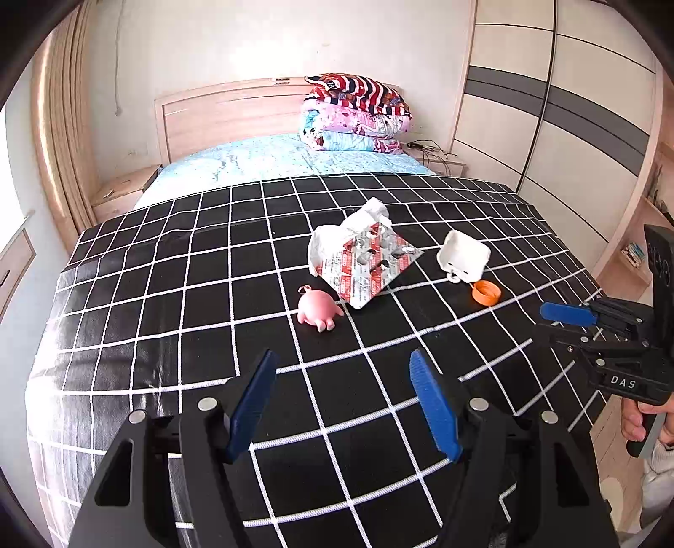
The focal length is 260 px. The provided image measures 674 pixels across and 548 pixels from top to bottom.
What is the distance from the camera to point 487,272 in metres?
0.277

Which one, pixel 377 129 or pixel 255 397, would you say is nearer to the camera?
pixel 255 397

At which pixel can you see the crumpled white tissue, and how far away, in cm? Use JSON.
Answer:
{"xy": [350, 230], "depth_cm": 26.0}

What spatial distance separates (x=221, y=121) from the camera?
1353 mm

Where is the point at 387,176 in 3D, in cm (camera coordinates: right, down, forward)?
(7.8, -20.0, 43.1)

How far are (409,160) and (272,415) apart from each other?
5.439ft

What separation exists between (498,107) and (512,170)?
553mm

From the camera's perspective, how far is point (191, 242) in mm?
262

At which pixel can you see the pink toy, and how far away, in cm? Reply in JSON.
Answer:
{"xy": [318, 309], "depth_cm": 19.4}

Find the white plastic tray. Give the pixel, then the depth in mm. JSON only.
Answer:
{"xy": [464, 255], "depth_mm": 281}

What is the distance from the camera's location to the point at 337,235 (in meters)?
0.253

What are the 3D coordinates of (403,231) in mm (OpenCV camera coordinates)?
(75, -71, 313)

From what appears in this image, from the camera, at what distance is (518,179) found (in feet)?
4.902

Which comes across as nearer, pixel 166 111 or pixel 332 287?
pixel 332 287

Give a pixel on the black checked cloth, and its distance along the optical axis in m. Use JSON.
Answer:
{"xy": [169, 295], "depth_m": 0.207}

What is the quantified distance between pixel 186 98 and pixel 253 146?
0.650 meters

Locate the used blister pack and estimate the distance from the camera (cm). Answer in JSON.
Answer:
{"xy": [367, 266], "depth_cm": 23.7}

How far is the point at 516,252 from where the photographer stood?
0.317 metres

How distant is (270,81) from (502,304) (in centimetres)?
186.0

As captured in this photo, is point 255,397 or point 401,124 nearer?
point 255,397

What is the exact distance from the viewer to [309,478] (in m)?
0.125

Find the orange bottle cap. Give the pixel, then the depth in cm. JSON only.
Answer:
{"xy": [485, 292], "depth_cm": 24.0}

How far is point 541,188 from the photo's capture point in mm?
1328
